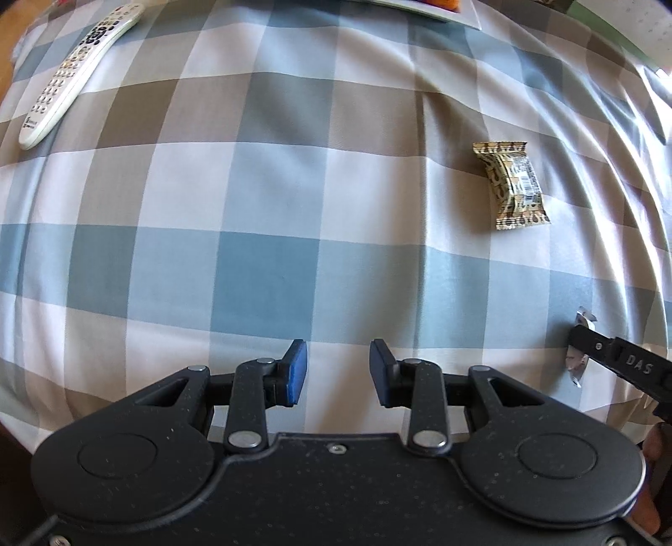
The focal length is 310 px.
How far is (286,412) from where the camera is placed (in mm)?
181

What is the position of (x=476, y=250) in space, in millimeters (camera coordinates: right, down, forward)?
(97, -17, 203)

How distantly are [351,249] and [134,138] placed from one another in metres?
0.19

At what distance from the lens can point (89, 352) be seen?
16.7 cm

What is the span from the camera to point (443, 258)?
197 millimetres

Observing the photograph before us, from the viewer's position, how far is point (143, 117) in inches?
7.30

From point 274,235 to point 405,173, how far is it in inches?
3.81

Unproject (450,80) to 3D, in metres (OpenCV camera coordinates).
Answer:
(0.094, -0.163, 0.213)

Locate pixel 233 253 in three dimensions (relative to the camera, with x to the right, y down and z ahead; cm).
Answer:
(-6.6, -1.3, 18.6)

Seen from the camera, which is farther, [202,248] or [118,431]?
[202,248]

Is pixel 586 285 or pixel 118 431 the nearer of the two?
pixel 118 431

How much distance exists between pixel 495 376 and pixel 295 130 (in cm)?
18.9

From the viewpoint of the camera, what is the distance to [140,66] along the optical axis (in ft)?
0.62

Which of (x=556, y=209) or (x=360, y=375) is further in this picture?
(x=556, y=209)

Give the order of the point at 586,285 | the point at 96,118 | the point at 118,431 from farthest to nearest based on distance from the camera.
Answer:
1. the point at 586,285
2. the point at 96,118
3. the point at 118,431

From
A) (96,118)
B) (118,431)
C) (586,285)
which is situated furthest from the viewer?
(586,285)

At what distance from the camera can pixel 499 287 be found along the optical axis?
20.3 cm

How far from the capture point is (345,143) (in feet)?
0.65

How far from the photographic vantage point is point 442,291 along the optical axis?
0.19m

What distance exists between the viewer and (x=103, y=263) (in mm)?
174

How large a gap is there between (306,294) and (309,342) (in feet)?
0.10

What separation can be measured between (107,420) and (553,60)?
1.455 feet

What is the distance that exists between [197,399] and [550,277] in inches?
9.88
